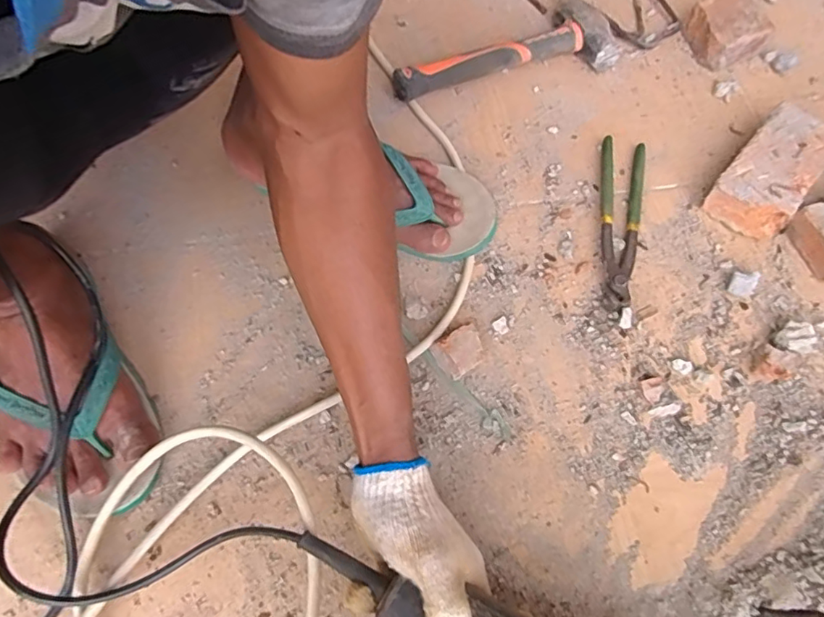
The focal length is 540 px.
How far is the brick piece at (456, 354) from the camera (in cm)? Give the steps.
Edge pixels: (439, 364), (480, 336)
True span across the line of sight ≈ 4.7 cm
Apparent span = √((480 − 439)² + (364 − 336)²) = 50 px
Depth = focal length × true span / apparent span = 540 × 4.7 / 50 = 50.8 cm
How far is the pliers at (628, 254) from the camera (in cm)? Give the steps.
Edge pixels: (611, 137), (611, 307)
True span across the line of sight ≈ 18.6 cm
Apparent span = 307 − 137 = 170 px
Depth = focal length × true span / apparent span = 540 × 18.6 / 170 = 59.1 cm
